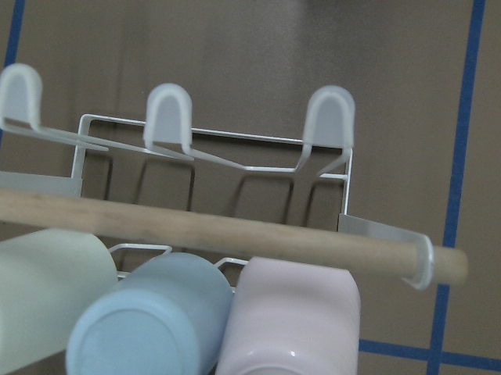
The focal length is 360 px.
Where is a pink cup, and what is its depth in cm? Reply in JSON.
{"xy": [290, 320], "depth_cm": 15.8}
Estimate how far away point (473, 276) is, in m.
0.298
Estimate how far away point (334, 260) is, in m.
0.131
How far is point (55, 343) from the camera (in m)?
0.178
